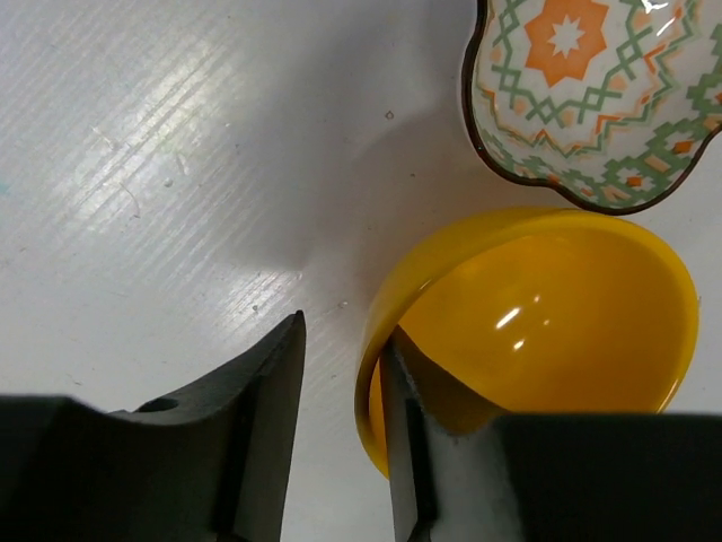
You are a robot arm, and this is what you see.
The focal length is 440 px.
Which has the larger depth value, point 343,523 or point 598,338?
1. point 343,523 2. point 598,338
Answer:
1. point 343,523
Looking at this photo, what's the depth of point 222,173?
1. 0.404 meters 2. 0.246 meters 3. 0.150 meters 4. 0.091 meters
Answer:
3. 0.150 meters
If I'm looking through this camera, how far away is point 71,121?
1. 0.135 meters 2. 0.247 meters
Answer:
1. 0.135 meters
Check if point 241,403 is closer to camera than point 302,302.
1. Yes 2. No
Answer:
1. Yes
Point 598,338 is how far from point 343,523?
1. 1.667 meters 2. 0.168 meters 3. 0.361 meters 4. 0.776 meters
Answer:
2. 0.168 meters
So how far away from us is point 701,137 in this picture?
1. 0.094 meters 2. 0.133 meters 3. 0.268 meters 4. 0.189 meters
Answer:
2. 0.133 meters
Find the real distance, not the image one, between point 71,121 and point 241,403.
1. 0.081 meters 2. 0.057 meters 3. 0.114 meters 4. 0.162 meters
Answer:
3. 0.114 meters
